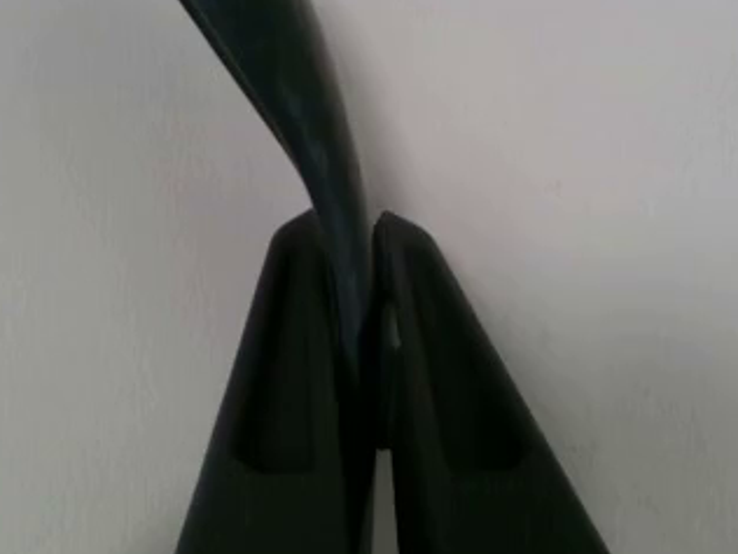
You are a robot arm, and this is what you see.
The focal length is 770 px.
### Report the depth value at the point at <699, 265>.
0.154 m

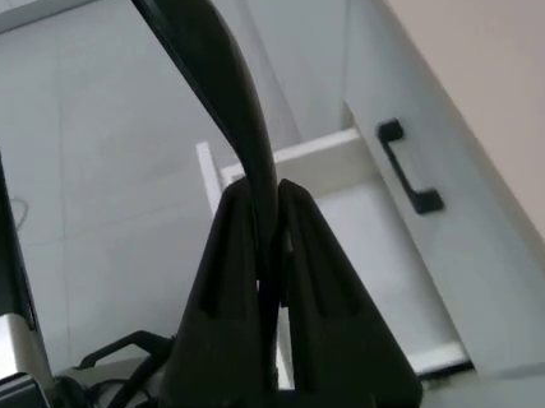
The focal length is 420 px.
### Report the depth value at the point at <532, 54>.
0.300 m

